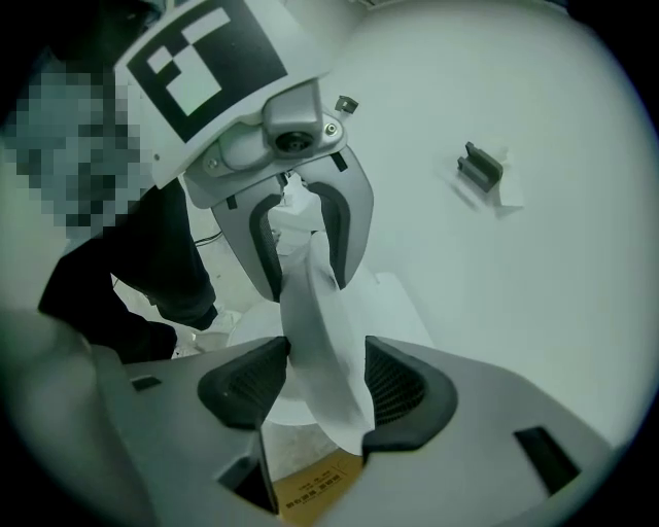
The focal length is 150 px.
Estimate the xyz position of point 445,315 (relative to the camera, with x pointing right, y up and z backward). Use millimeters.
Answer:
(506, -237, -562)

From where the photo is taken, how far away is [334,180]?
0.318 feet

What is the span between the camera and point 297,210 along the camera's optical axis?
0.799m

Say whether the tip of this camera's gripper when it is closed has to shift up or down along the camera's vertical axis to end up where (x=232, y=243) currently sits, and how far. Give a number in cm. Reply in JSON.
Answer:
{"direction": "up", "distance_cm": 6.5}

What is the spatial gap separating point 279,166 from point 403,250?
30.15 inches

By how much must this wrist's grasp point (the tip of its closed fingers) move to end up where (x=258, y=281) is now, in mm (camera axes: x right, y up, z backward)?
(-47, 37, -9)

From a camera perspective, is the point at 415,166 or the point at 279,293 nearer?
the point at 279,293

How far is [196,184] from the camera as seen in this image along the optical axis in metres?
0.076

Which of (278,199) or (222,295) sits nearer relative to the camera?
(278,199)

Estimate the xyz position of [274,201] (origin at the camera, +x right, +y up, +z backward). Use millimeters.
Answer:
(-35, 39, -96)

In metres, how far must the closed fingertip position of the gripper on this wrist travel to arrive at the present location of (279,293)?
0.044

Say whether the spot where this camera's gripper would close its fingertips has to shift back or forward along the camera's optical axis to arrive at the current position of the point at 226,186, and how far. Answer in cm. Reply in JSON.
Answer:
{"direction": "back", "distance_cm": 2.5}

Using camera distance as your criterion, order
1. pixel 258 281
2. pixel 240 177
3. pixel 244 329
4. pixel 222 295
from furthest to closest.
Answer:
pixel 222 295 → pixel 244 329 → pixel 258 281 → pixel 240 177

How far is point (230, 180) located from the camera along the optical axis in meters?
0.081

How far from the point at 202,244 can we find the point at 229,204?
99.4cm

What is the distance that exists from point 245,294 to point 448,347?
3.340 feet

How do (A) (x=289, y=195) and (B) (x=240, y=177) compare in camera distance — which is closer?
(B) (x=240, y=177)

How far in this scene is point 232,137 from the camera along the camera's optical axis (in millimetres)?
62

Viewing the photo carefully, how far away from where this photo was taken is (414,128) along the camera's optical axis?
2.056 feet

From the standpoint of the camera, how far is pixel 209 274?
28.80 inches

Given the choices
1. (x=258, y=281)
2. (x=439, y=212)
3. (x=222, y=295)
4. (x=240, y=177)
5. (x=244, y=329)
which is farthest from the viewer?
(x=222, y=295)

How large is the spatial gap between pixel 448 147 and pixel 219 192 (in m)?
0.895

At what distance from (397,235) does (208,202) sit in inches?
31.74

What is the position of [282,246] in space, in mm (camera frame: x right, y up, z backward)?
(-306, 96, -1026)

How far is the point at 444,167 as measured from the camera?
548 mm

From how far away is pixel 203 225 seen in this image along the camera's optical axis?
2.808 ft
